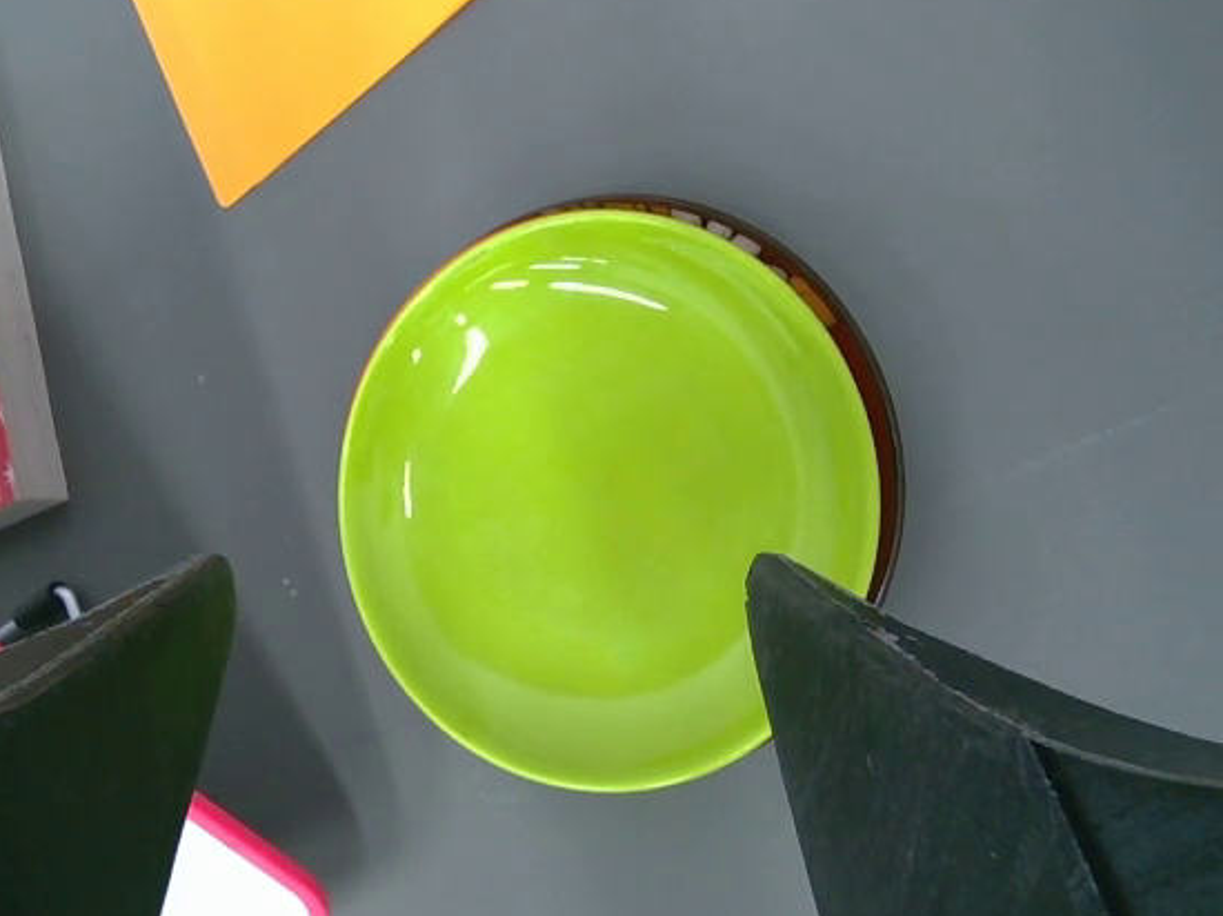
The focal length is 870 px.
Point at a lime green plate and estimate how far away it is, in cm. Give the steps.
Pixel: (608, 412)
Endpoints: (445, 729), (759, 262)
Apparent size = sqrt((759 - 445)^2 + (729 - 262)^2) = 563 px
True size ≈ 14.8 cm
Distance from the camera = focal length * true size / apparent size = 870 * 14.8 / 563 = 22.9 cm
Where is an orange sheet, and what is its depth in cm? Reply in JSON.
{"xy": [276, 14], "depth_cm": 31.0}
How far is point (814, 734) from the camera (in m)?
0.118
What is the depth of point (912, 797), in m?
0.090
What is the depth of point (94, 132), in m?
0.352
